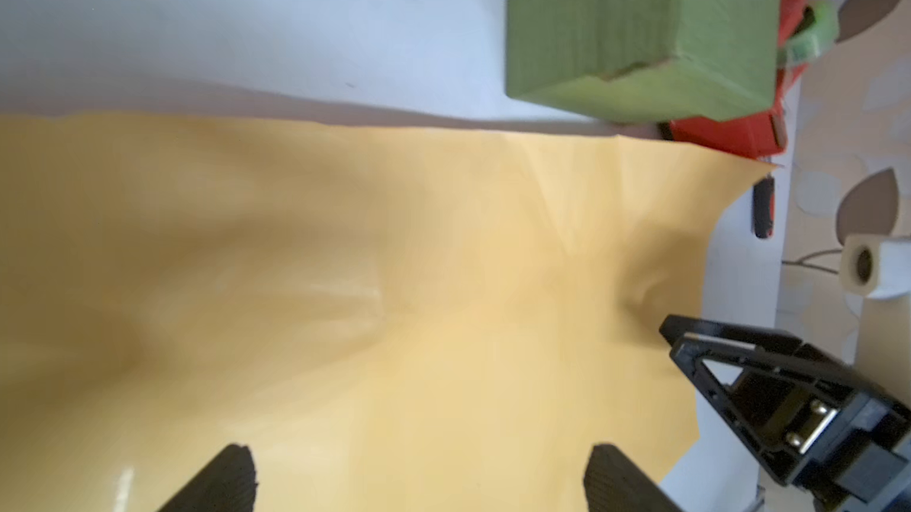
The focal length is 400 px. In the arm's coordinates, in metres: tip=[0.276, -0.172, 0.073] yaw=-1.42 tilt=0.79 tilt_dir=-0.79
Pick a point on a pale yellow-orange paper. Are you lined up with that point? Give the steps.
Pale yellow-orange paper: at (386, 305)
Going straight down, the gripper lands at: (307, 389)
Gap right in the image ≈ 0.033 m
Gap up in the image ≈ 0.025 m
Image right, in the arm's axes = (cos(yaw), sin(yaw)) = (cos(-1.42), sin(-1.42)) = (0.150, -0.989)
Image up, in the arm's axes = (-sin(yaw), cos(yaw)) = (0.989, 0.150)
Move = gap right · image right + gap up · image up = 0.033 · (0.150, -0.989) + 0.025 · (0.989, 0.150) = (0.030, -0.029) m
New position = tip + move = (0.276, -0.172) + (0.030, -0.029) = (0.306, -0.201) m
Distance to move = √(0.030² + (-0.029)²) = 0.042 m
Lined up (within 0.02 m)? 0.042 ≥ 0.02, so no
